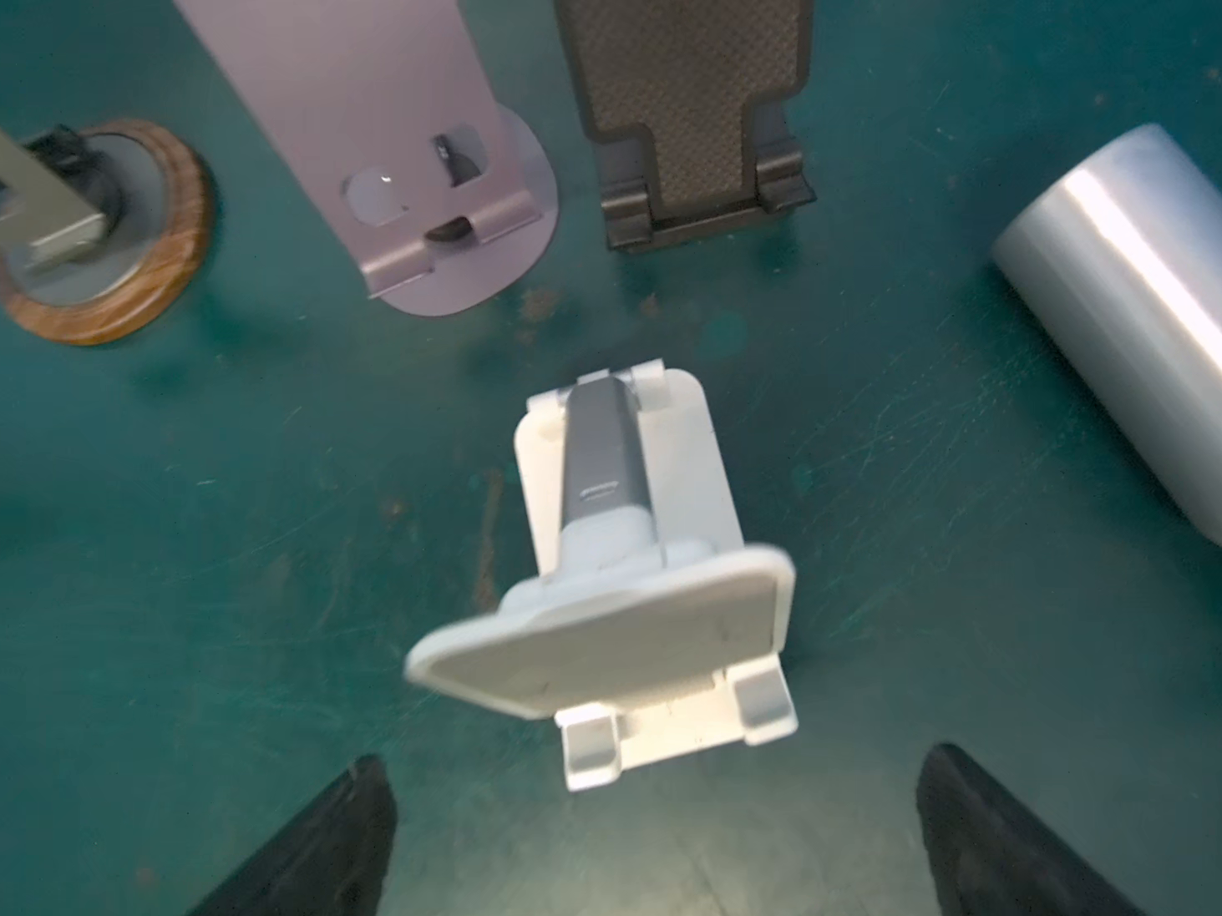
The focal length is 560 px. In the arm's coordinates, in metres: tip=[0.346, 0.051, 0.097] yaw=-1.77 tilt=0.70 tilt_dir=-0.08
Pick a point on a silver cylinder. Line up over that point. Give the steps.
Silver cylinder: pixel (1209, 347)
Where the gripper would land: (664, 705)
Gap right in the image ≈ 0.144 m
Gap up in the image ≈ 0.085 m
Image right, in the arm's axes = (cos(yaw), sin(yaw)) = (cos(-1.77), sin(-1.77)) = (-0.198, -0.980)
Image up, in the arm's axes = (-sin(yaw), cos(yaw)) = (0.980, -0.198)
Move = gap right * image right + gap up * image up = 0.144 * (-0.198, -0.980) + 0.085 * (0.980, -0.198) = (0.055, -0.158) m
Target = tip + move = (0.346, 0.051) + (0.055, -0.158) = (0.401, -0.107) m
Distance to move = sqrt(0.055^2 + (-0.158)^2) = 0.167 m
Lined up already (within 0.02 m)? 0.167 >= 0.02, so no
